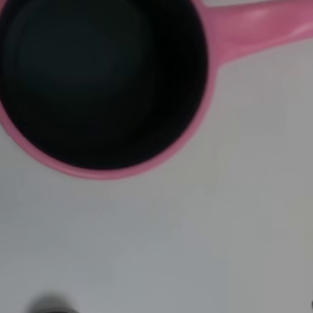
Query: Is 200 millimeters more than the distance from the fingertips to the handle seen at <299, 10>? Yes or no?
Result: yes
